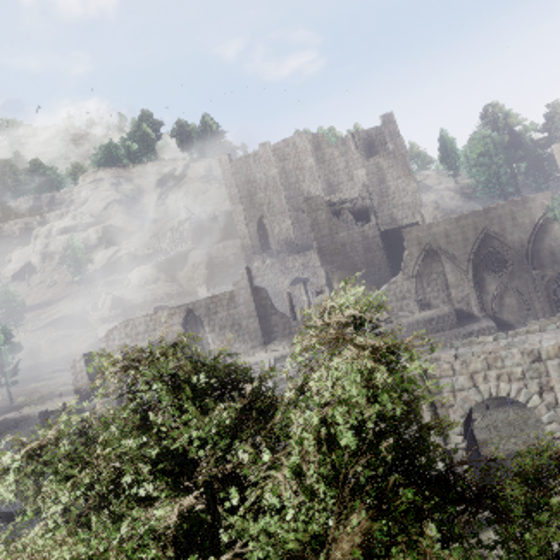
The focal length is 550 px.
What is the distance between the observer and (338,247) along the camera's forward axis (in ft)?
166

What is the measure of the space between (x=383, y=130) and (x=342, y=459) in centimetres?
6117

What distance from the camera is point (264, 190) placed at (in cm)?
6134

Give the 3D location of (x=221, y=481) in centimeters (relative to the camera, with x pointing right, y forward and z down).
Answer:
(-76, 815, 265)

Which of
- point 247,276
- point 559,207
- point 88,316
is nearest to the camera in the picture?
point 247,276

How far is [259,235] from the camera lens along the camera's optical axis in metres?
61.9

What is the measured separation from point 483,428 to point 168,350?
21.7 metres

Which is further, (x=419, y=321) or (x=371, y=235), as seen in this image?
(x=371, y=235)

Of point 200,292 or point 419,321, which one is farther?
point 200,292

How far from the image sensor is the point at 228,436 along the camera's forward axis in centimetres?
774

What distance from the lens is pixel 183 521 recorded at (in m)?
7.58

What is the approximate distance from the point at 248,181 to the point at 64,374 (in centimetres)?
2961

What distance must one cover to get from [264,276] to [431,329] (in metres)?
25.4

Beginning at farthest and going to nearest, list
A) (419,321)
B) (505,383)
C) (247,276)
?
(247,276), (419,321), (505,383)

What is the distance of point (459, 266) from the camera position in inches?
1494

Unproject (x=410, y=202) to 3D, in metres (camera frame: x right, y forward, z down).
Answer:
(14.08, 57.52, -8.54)

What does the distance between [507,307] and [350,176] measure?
86.8ft

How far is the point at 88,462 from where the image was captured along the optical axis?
8294 millimetres

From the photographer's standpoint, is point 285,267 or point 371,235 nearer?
point 371,235

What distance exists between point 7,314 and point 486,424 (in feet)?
237

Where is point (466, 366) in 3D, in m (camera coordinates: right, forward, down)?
(6.48, 19.45, 2.82)

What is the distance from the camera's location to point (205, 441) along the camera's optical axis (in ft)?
28.2

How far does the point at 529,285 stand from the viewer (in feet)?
119
